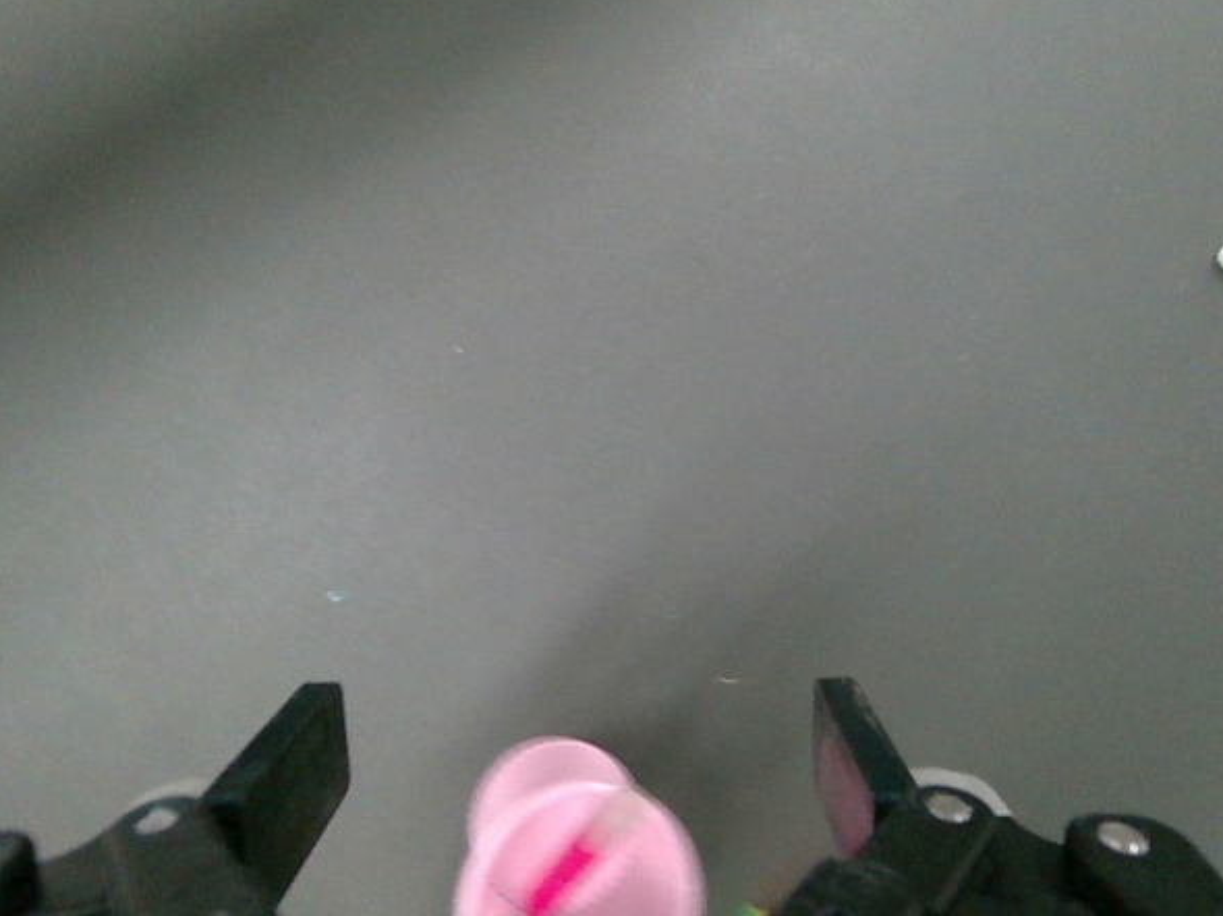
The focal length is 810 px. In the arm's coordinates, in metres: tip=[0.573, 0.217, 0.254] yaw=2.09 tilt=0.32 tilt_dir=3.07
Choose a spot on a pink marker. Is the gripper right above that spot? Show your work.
Pink marker: pixel (564, 877)
Where the gripper would land: (526, 635)
Error right in the image ≈ 0.013 m
Error up in the image ≈ -0.090 m
Image right, in the arm's axes = (cos(yaw), sin(yaw)) = (cos(2.09), sin(2.09)) = (-0.496, 0.868)
Image up, in the arm's axes = (-sin(yaw), cos(yaw)) = (-0.868, -0.496)
Move = error right × image right + error up × image up = 0.013 × (-0.496, 0.868) + (-0.090) × (-0.868, -0.496) = (0.072, 0.056) m
New position = tip + move = (0.573, 0.217) + (0.072, 0.056) = (0.645, 0.273) m
Length of the move = √(0.072² + 0.056²) = 0.091 m
Lined up (within 0.02 m)? 0.091 ≥ 0.02, so no
